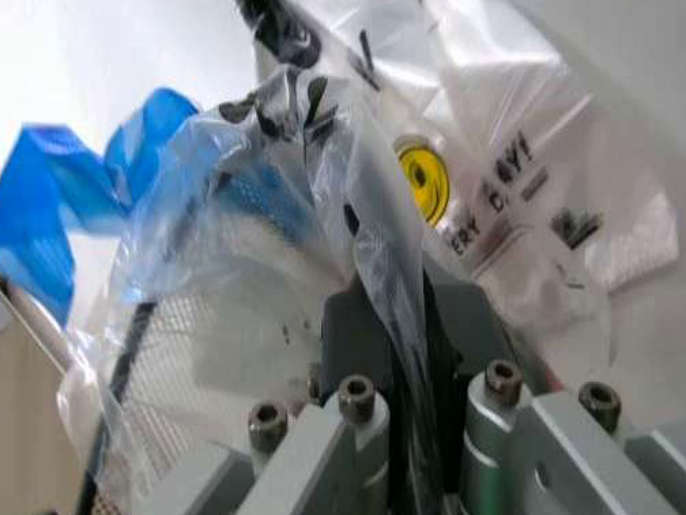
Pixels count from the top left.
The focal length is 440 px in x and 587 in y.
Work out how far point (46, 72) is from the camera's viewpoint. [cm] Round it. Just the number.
66
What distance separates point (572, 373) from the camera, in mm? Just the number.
443
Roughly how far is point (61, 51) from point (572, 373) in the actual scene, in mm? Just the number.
717
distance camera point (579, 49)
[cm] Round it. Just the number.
34
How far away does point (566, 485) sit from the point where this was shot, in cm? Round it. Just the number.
7
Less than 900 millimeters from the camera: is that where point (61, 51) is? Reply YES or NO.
YES
